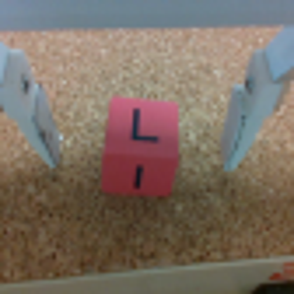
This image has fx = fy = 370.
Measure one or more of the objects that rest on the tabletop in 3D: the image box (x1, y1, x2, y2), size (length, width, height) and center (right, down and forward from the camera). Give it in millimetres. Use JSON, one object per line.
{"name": "red letter cube", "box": [102, 98, 178, 196], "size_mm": [37, 34, 36], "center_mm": [-4, 1, 186]}

